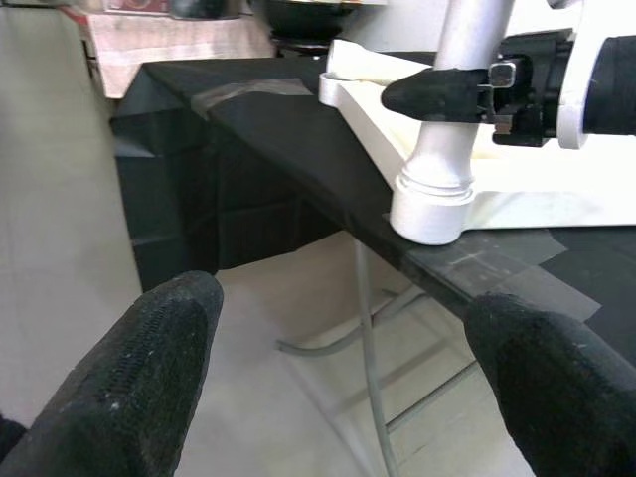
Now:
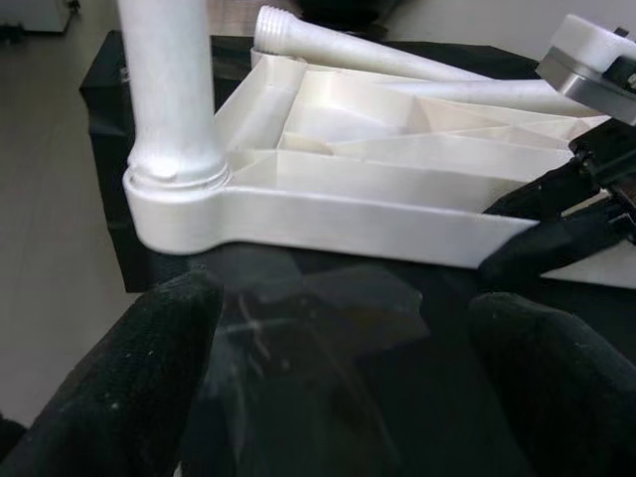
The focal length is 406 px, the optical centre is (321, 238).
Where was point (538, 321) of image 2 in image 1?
on the gripper
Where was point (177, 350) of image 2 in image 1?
on the gripper
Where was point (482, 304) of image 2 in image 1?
on the gripper
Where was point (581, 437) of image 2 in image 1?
on the gripper
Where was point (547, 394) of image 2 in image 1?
on the gripper
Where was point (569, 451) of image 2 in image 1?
on the gripper
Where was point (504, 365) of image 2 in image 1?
on the gripper
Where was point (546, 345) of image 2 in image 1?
on the gripper
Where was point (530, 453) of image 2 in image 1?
on the gripper
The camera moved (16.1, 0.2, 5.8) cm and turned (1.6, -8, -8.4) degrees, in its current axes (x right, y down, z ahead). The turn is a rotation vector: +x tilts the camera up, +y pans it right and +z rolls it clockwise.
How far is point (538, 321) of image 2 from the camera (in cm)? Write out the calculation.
Match in image 1: it moves with the camera, so can't triangulate
Estimated depth ~ 7.8 cm
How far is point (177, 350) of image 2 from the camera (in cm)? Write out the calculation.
Match in image 1: it moves with the camera, so can't triangulate
Estimated depth ~ 7.1 cm
